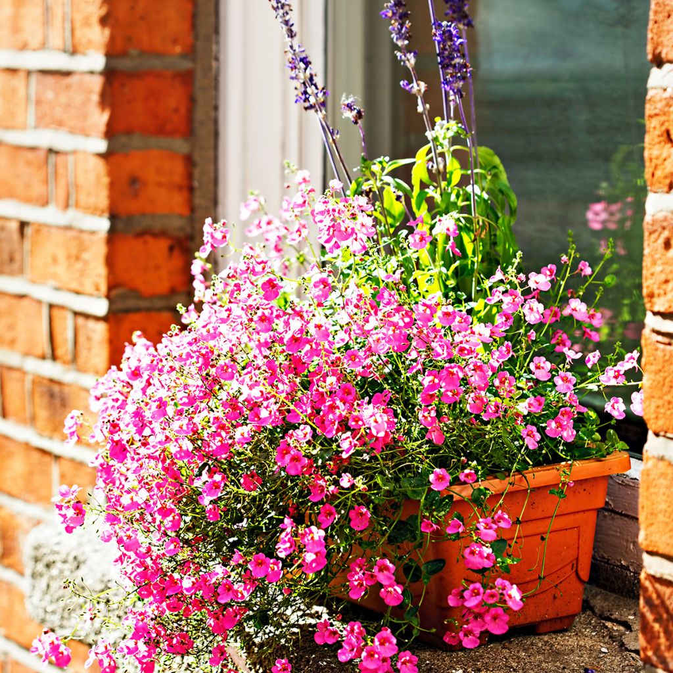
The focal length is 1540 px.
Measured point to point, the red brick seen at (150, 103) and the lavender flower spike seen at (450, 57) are 0.47m apart.
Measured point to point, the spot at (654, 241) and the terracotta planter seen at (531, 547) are 0.35m apart.
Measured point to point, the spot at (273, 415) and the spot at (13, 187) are 0.72m apart.
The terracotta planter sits 1.35m from the camera.
